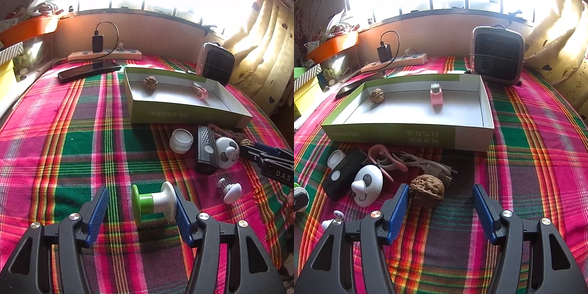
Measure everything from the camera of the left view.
- closest to lens, point (71, 93) or the phone at pixel (88, 70): Point (71, 93).
- Distance (the power strip at pixel (125, 55), the phone at pixel (88, 70)): 188 mm.
- the power strip at pixel (125, 55) z-depth: 400 mm.
- range to the small white jar at pixel (180, 141): 158 mm.
- point (102, 132) observed depth: 171 mm.
- camera-to-white knob at pixel (231, 191) distance: 121 mm.
- farther item, point (149, 236) vs point (63, 65): Point (63, 65).
